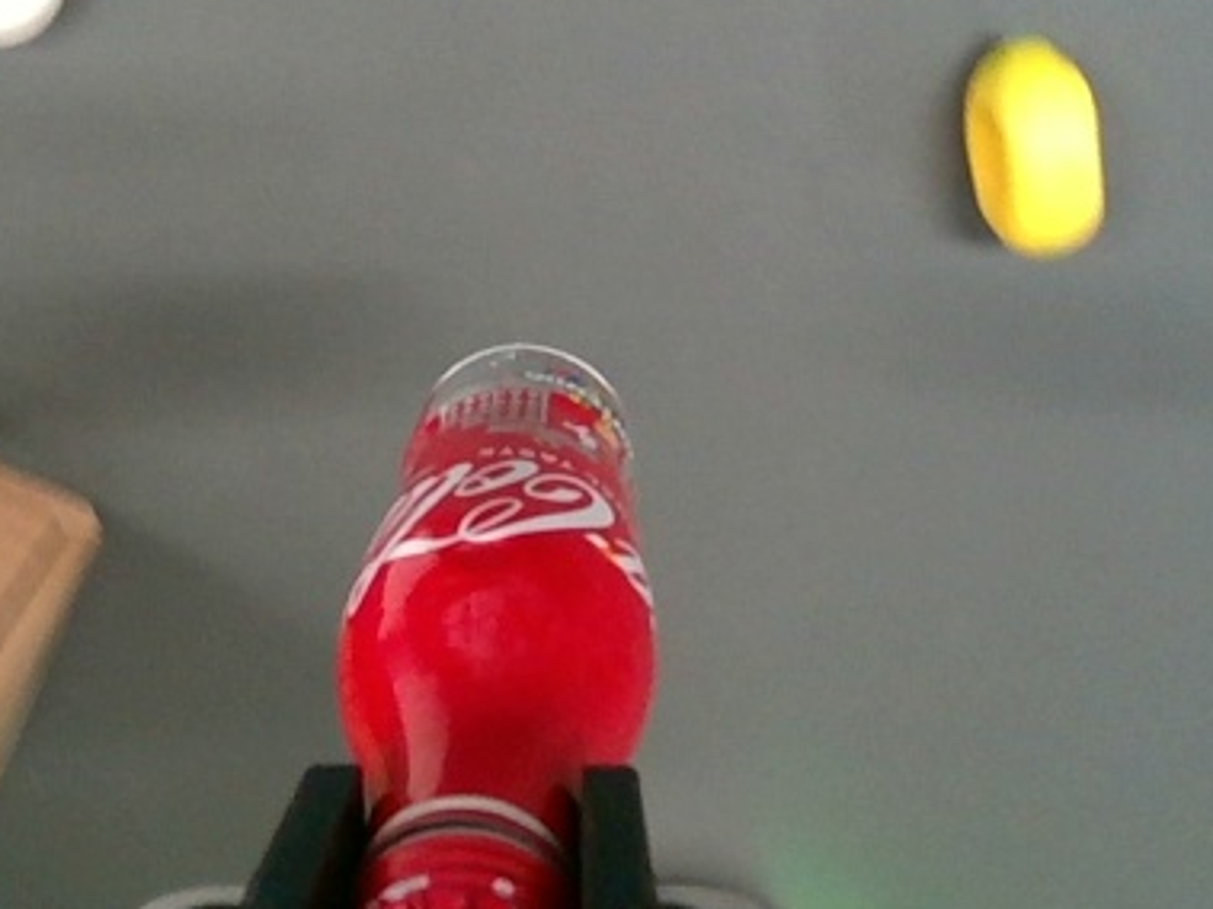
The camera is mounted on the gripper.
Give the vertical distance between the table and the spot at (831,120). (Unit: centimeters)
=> 0.0 cm
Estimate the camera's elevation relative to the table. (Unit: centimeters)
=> 50.1 cm
